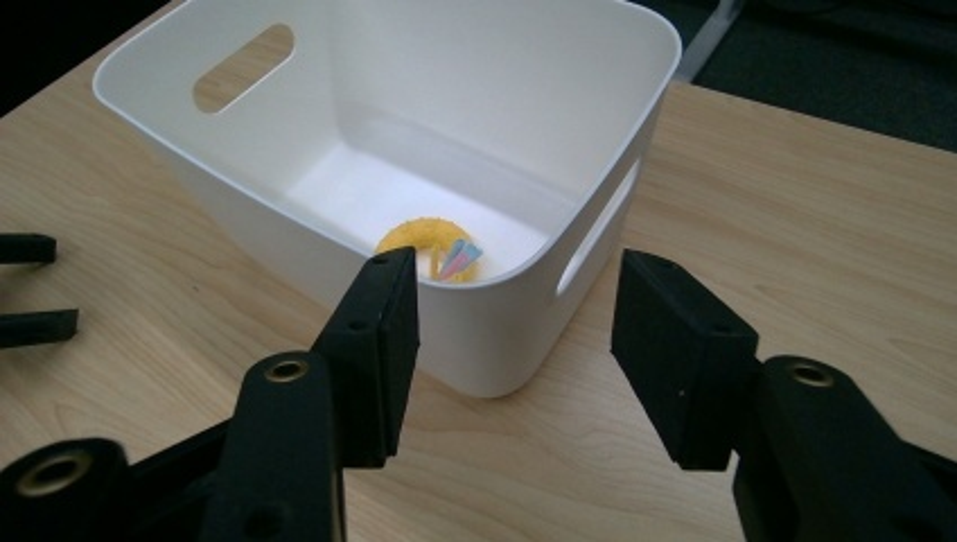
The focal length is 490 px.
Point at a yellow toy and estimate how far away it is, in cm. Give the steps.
Pixel: (432, 247)
Endpoints: (396, 228), (479, 269)
Span in pixels = sqrt((479 - 396)^2 + (269 - 228)^2) = 93 px
Actual span ≈ 6.2 cm
Distance from the camera = focal length * actual span / span in pixels = 490 * 6.2 / 93 = 32.7 cm
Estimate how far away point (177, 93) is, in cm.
28.6
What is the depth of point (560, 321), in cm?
26.0
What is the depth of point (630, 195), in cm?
26.0
